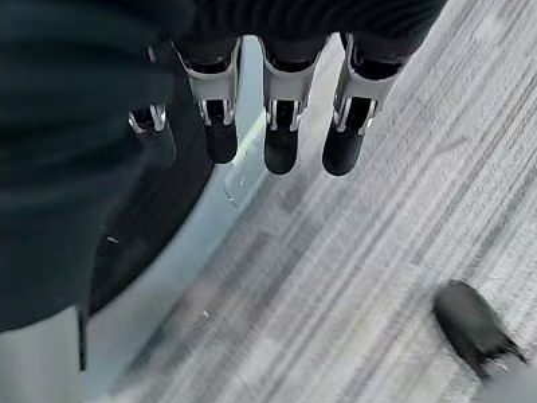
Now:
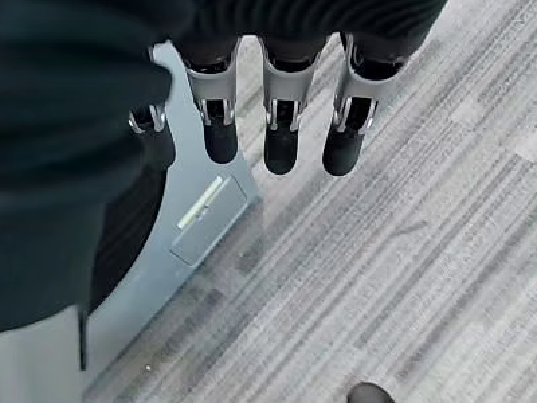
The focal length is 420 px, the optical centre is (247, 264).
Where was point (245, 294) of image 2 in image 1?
[292, 231]
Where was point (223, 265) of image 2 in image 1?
[266, 207]
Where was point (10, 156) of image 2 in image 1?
on the gripper
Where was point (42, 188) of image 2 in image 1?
on the gripper
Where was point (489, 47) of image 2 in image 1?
out of view
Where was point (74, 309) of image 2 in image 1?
on the gripper
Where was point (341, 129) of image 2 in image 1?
on the gripper
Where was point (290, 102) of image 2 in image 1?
on the gripper
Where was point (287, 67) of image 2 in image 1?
on the gripper
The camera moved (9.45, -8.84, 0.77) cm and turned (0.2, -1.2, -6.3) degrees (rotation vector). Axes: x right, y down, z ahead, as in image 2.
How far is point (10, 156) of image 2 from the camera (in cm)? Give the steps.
Same point in image 1: it moves with the camera, so can't triangulate
Depth by eye ~ 4.3 cm
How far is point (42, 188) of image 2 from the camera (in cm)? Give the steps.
Same point in image 1: it moves with the camera, so can't triangulate
Depth by eye ~ 4.7 cm
